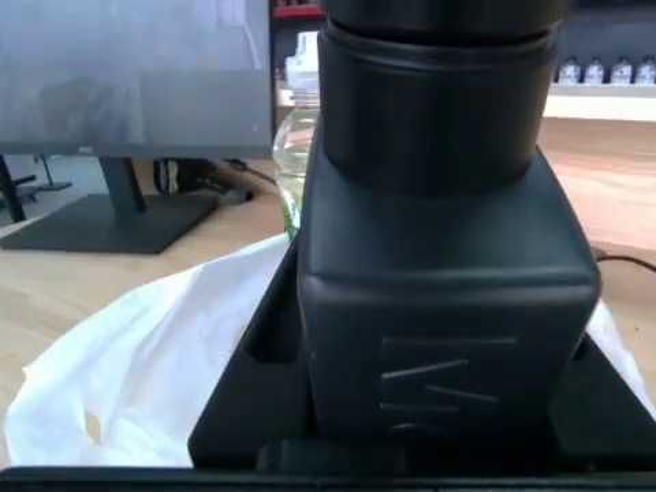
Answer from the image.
Quick one: depth of the point at (290,350)?
[A] 1.9 cm
[B] 18.3 cm
[C] 4.0 cm
[D] 8.6 cm
Answer:
[D]
Range to the point at (354,126)?
[A] 6.0 cm
[B] 2.9 cm
Answer:
[A]
Estimate how far from the lens the point at (309,453) is.
[A] 18.1 cm
[B] 10.9 cm
[C] 6.5 cm
Answer:
[C]
Estimate the true distance between the point at (354,126) and the point at (599,49).
[A] 192.0 cm
[B] 94.3 cm
Answer:
[A]
Find the distance between the point at (425,406) and the camera.
[A] 6.5 cm
[B] 12.7 cm
Answer:
[A]
What's the camera's distance to the point at (563,412)?
[A] 6.9 cm
[B] 4.5 cm
Answer:
[A]
